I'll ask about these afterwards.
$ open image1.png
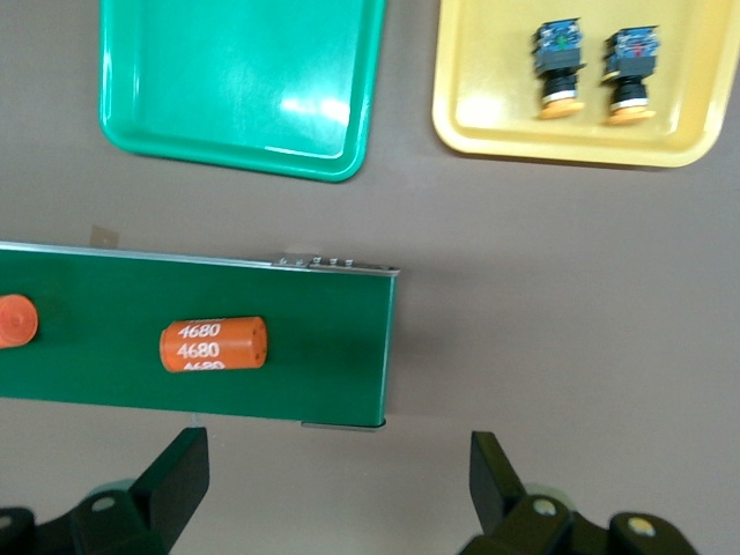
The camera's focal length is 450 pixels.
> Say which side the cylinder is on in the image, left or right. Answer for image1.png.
left
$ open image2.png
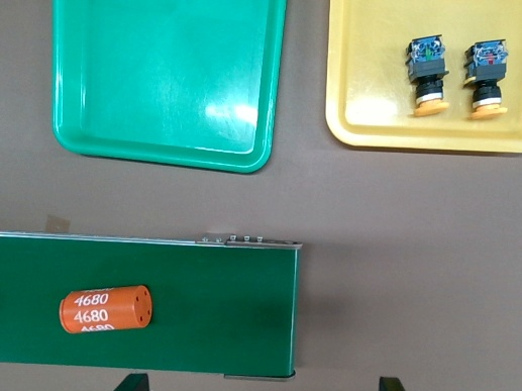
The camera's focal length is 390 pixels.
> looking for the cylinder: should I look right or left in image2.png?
left
